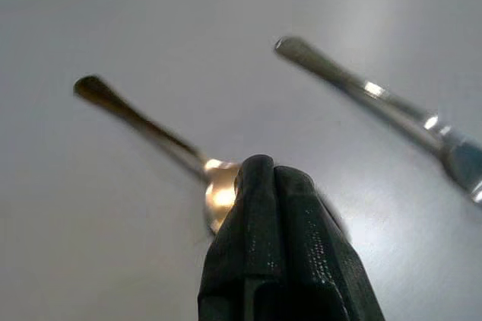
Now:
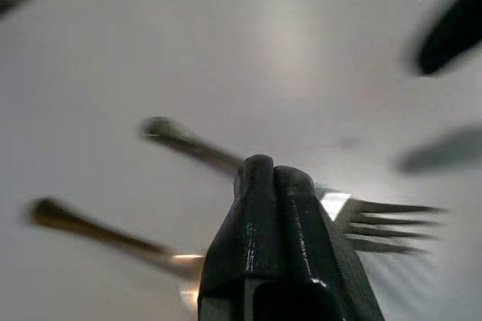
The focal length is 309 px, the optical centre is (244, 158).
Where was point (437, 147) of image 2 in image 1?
out of view
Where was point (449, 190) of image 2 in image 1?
out of view
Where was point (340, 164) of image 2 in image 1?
out of view
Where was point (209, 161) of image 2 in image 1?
[354, 98]
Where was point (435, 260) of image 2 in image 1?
out of view
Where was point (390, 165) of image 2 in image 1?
out of view
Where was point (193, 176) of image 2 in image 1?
[335, 108]
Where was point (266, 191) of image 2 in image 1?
on the gripper
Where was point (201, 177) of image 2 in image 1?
[344, 111]
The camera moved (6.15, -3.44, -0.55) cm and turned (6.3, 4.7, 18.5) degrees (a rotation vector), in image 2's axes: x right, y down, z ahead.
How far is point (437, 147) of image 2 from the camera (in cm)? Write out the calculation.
Match in image 1: out of view, so can't triangulate
Depth ≈ 16.3 cm
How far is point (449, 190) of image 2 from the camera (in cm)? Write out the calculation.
Match in image 1: out of view, so can't triangulate
Depth ≈ 14.7 cm
